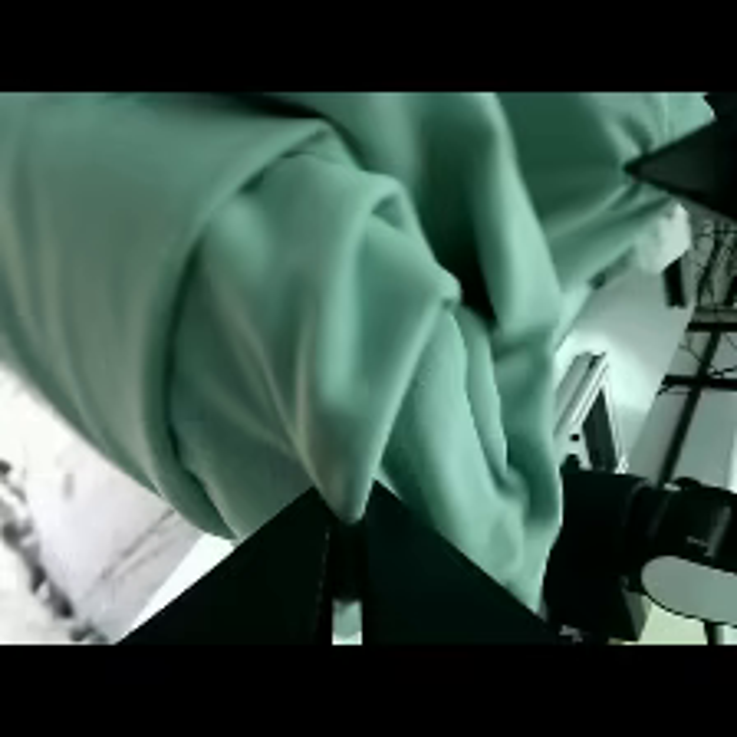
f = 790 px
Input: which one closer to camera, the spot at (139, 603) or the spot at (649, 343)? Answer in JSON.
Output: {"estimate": "spot at (139, 603)"}
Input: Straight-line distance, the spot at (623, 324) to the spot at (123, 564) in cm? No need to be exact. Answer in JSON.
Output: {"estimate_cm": 59}
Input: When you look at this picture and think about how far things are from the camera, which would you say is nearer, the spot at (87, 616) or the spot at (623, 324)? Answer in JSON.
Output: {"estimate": "spot at (87, 616)"}
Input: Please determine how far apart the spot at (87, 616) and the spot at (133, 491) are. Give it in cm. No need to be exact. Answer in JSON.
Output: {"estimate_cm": 5}
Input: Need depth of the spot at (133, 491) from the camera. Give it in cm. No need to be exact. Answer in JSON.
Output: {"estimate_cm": 31}
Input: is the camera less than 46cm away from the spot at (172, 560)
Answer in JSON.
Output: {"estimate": true}
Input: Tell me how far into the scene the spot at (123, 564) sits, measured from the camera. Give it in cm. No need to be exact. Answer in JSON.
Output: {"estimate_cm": 31}
